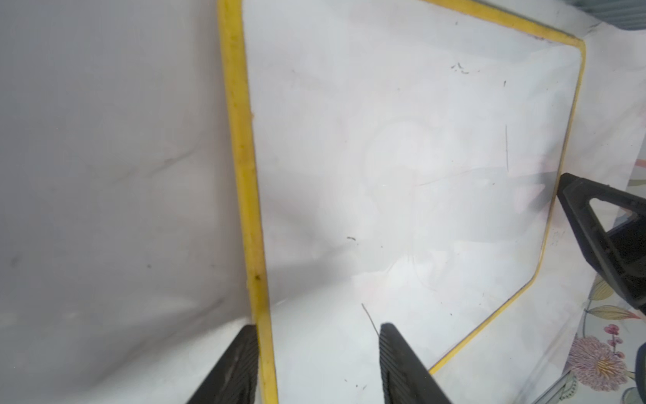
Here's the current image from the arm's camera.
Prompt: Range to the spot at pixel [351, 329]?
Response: 5.4 inches

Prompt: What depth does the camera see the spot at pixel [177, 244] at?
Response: 3.3 inches

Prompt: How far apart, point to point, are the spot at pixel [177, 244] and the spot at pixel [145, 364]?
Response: 1.6 inches

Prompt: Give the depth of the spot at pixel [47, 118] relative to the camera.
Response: 2.4 inches

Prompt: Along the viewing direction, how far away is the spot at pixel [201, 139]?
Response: 3.1 inches

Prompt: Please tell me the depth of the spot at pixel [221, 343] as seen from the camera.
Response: 4.0 inches

